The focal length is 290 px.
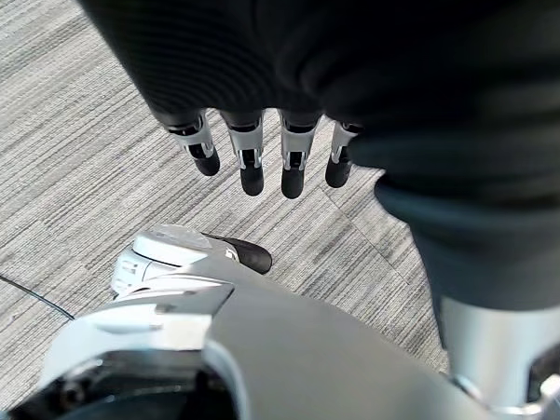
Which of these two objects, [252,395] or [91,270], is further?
[91,270]

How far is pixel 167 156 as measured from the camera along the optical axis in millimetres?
556

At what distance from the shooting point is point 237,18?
63 mm

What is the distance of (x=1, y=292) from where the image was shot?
48.2 cm

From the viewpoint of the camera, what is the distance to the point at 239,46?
0.07 metres

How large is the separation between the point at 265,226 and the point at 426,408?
47.6 centimetres

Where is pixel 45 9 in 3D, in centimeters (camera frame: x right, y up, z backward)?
(-43.4, 37.0, -55.6)

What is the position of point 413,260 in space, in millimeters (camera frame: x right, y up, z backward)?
(274, -104, -593)

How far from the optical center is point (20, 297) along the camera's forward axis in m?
0.49

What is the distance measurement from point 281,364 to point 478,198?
3.06 inches

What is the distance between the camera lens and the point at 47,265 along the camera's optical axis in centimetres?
50.2

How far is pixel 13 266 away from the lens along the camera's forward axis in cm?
49.2

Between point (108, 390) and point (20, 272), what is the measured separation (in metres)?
0.56

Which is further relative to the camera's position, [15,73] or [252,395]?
[15,73]

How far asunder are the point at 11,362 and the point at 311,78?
0.67 meters

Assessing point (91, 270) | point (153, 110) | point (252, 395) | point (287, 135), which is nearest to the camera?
point (252, 395)

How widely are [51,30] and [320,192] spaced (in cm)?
58.2

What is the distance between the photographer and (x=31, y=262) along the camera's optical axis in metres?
0.50

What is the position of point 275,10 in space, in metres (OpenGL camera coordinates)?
(-0.001, 0.037, -0.056)

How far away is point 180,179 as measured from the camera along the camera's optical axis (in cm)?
55.3

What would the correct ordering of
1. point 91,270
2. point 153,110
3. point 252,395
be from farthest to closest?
point 91,270
point 153,110
point 252,395

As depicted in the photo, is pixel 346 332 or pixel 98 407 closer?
pixel 98 407

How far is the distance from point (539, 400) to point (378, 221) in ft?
1.72
